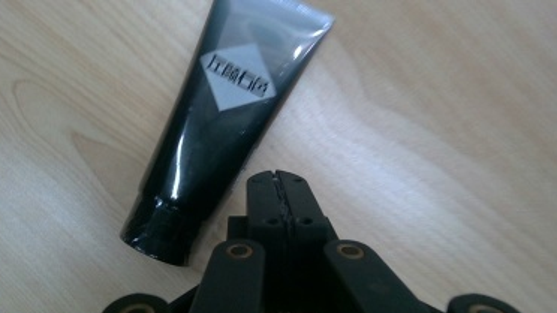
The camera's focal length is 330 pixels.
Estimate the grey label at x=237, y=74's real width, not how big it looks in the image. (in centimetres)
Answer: 2.8 centimetres
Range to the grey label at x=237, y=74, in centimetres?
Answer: 15.3 centimetres
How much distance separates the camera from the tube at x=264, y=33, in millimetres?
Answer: 160 millimetres
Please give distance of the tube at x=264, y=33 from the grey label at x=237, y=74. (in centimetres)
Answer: 2.7 centimetres
